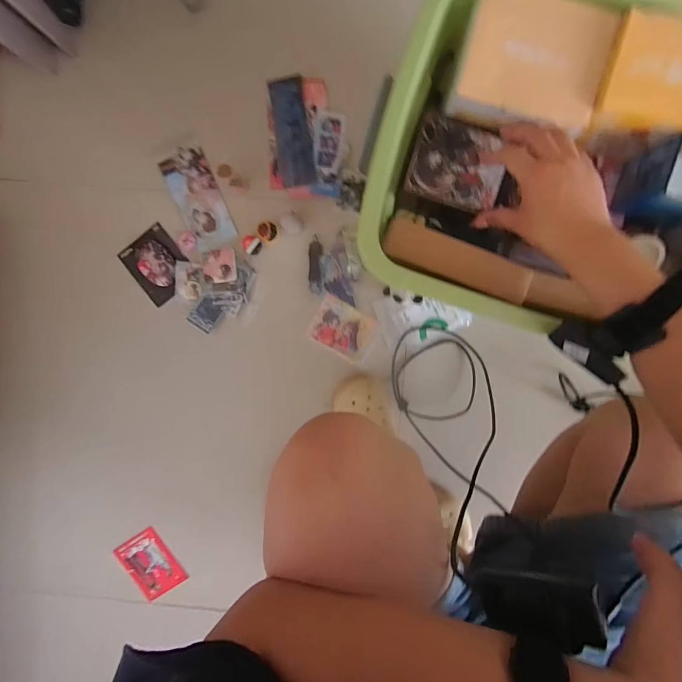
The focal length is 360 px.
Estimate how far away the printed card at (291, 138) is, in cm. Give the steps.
Edge pixels: (285, 76), (299, 187)
True span ~ 19.0 cm
Span in pixels = sqrt((299 - 285)**2 + (187 - 76)**2) = 112 px
Distance from the camera = focal length * true span / span in pixels = 360 * 19.0 / 112 = 61.1 cm
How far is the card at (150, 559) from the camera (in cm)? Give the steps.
Edge pixels: (131, 537), (170, 590)
True span ~ 13.0 cm
Span in pixels = sqrt((170 - 131)**2 + (590 - 537)**2) = 66 px
Distance from the camera = focal length * true span / span in pixels = 360 * 13.0 / 66 = 70.9 cm
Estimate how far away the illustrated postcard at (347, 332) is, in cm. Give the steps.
Edge pixels: (316, 314), (370, 344)
True span ~ 11.2 cm
Span in pixels = sqrt((370 - 316)**2 + (344 - 314)**2) = 62 px
Distance from the camera = focal length * true span / span in pixels = 360 * 11.2 / 62 = 65.0 cm
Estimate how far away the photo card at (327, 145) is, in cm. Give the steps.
Edge pixels: (328, 110), (330, 181)
True span ~ 12.0 cm
Span in pixels = sqrt((330 - 328)**2 + (181 - 110)**2) = 71 px
Distance from the camera = focal length * true span / span in pixels = 360 * 12.0 / 71 = 60.8 cm
